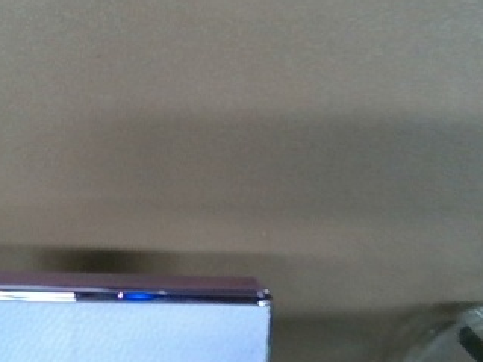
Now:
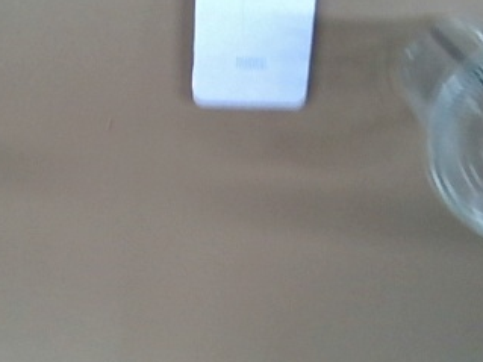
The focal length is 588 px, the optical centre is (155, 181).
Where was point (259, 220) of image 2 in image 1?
out of view
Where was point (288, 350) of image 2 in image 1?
out of view
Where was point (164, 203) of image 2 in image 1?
out of view
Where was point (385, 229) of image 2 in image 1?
out of view
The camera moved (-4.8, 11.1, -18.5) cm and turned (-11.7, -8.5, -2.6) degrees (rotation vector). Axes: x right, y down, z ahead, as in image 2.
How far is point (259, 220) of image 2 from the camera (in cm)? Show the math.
Match in image 1: out of view, so can't triangulate
Estimated depth ≈ 43.7 cm
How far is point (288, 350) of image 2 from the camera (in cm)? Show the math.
Match in image 1: out of view, so can't triangulate
Estimated depth ≈ 48.1 cm
